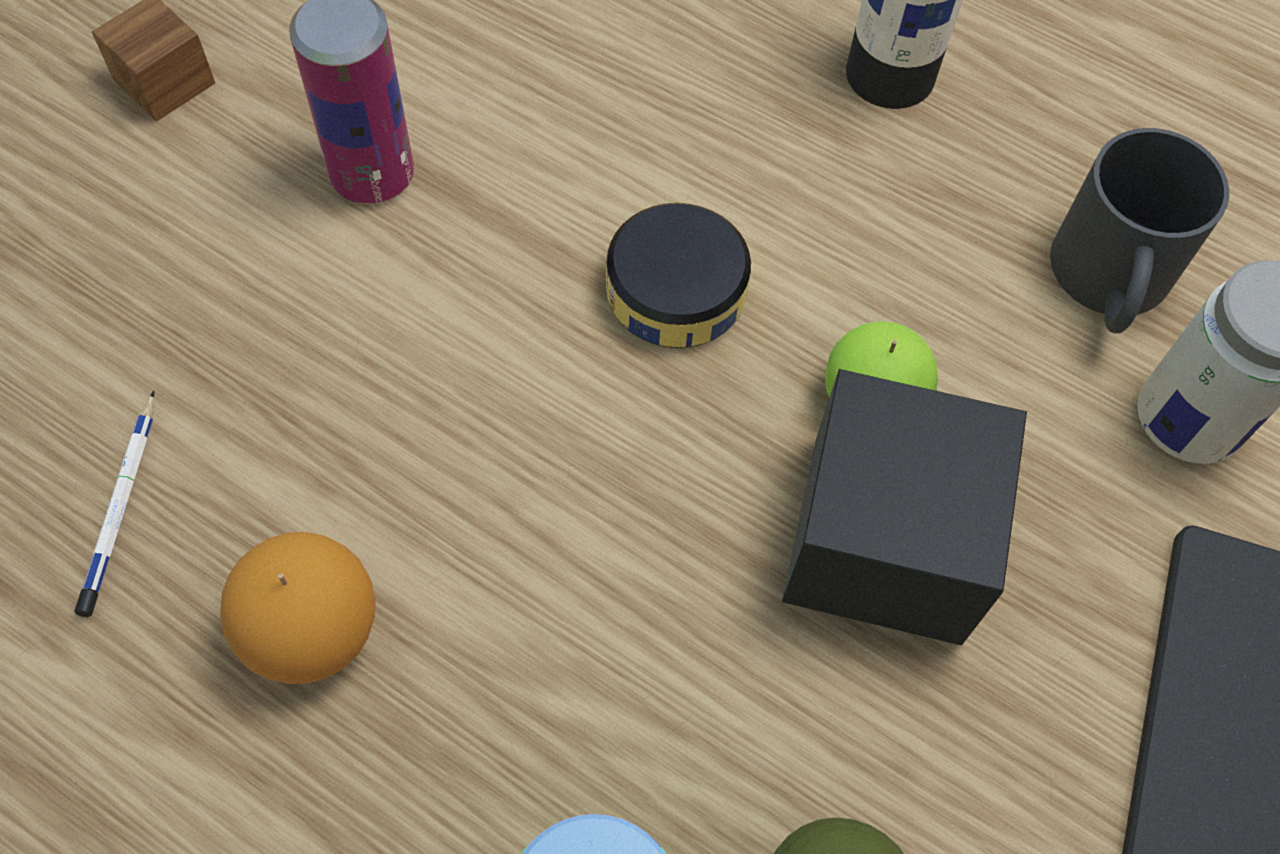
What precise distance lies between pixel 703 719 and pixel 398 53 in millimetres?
485

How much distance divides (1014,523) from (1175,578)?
0.09 m

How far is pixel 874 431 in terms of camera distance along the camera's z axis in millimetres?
697

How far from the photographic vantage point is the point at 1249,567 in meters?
0.75

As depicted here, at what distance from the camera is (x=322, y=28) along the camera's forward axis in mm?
742

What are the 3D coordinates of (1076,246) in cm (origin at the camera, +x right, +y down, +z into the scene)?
(25.8, -10.7, 81.0)

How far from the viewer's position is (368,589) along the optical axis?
0.69 metres

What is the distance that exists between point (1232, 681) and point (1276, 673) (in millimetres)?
25

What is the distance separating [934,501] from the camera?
2.231 feet

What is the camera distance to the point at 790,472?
0.78 metres

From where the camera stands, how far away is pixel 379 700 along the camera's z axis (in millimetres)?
713

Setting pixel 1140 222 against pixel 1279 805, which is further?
pixel 1140 222

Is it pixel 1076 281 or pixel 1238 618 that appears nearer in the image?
pixel 1238 618

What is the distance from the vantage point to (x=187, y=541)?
749 mm

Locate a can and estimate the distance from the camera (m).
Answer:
[677, 274], 0.795 m

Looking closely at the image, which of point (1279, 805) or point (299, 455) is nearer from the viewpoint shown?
point (1279, 805)

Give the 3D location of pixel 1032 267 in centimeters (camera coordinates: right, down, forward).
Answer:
(24.2, -9.8, 84.7)

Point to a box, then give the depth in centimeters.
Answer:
(907, 508), 67.8 centimeters

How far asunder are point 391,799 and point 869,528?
27.5cm
